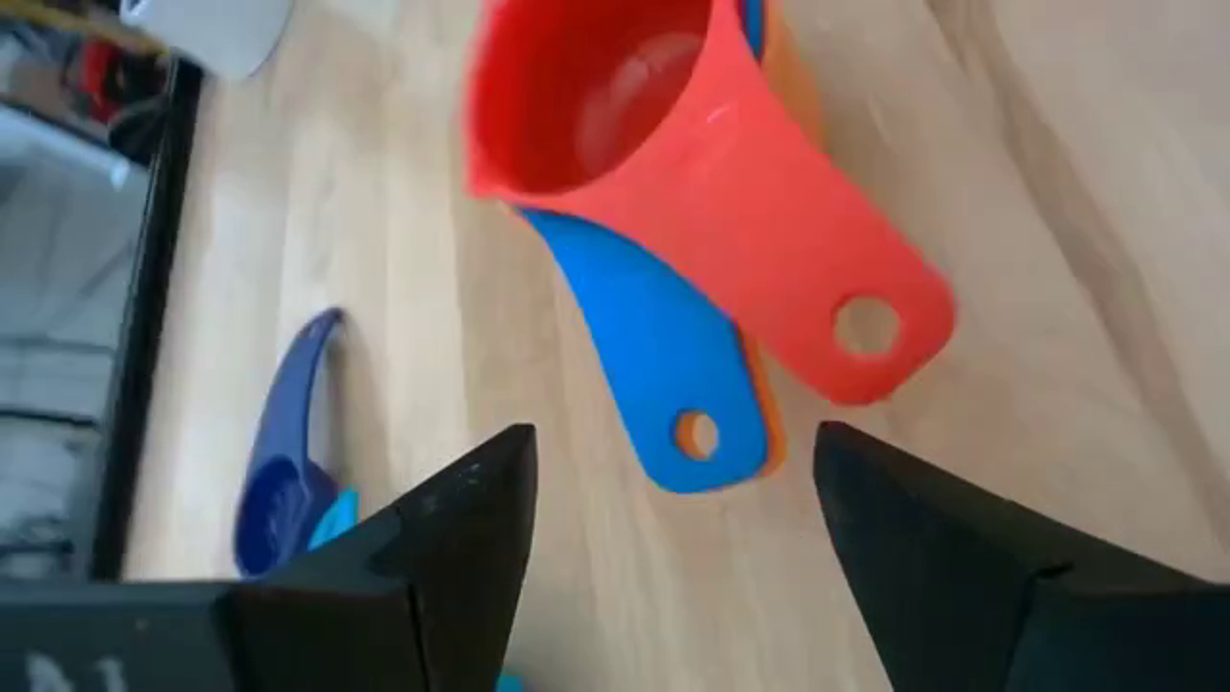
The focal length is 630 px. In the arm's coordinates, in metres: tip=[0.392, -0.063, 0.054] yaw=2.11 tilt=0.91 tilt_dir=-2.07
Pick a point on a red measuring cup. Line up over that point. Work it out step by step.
Red measuring cup: at (573, 89)
Spot straight below the gripper: (737, 484)
Error right in the picture ≈ -0.029 m
Error up in the picture ≈ 0.107 m
Picture right, in the arm's axes = (cos(yaw), sin(yaw)) = (cos(2.11), sin(2.11)) = (-0.513, 0.858)
Picture up, in the arm's axes = (-sin(yaw), cos(yaw)) = (-0.858, -0.513)
Move = error right × picture right + error up × picture up = -0.029 × (-0.513, 0.858) + 0.107 × (-0.858, -0.513) = (-0.077, -0.080) m
New position = tip + move = (0.392, -0.063) + (-0.077, -0.080) = (0.315, -0.143) m
Distance to move = √((-0.077)² + (-0.080)²) = 0.111 m
Already lined up (within 0.02 m)? 0.111 ≥ 0.02, so no
